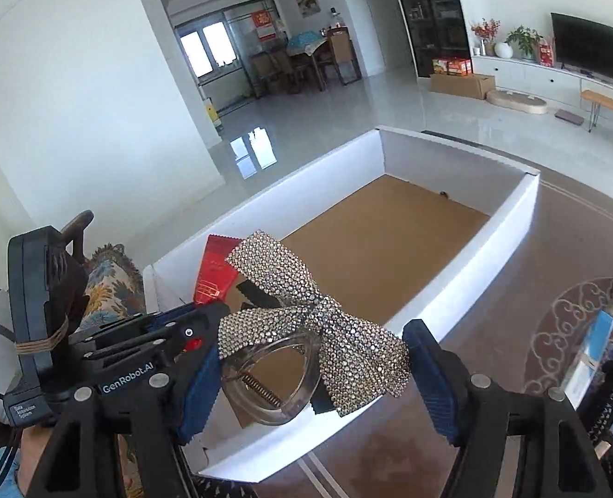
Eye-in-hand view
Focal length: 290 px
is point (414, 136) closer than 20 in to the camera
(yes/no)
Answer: yes
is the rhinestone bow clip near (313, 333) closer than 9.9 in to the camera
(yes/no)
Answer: yes
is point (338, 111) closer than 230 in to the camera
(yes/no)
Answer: yes
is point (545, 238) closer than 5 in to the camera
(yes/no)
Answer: no
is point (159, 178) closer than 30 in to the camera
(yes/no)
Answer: no
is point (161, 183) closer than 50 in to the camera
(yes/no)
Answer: no
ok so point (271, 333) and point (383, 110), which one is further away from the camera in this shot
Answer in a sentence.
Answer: The farther one is point (383, 110).
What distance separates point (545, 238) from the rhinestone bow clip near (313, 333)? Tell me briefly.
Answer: Just about 15.8 in.
